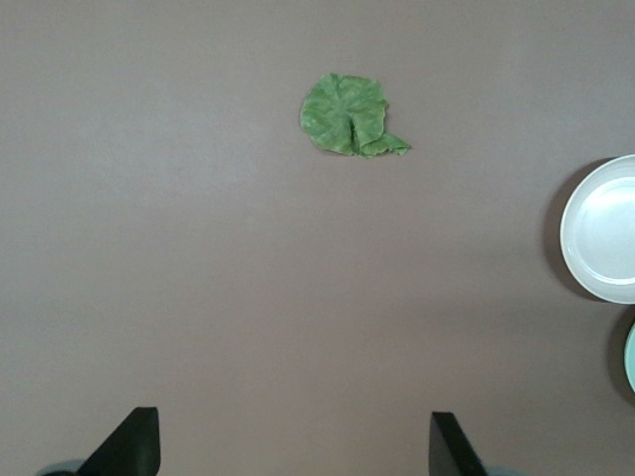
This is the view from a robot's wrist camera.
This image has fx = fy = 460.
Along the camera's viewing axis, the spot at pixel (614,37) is 598 mm out.
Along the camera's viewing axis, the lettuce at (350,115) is 612 mm out.
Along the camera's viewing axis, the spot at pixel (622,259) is 614 mm out.
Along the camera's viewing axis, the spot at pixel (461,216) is 631 mm out.
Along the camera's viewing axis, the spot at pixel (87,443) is 692 mm out.
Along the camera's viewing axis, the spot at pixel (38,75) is 639 mm out.
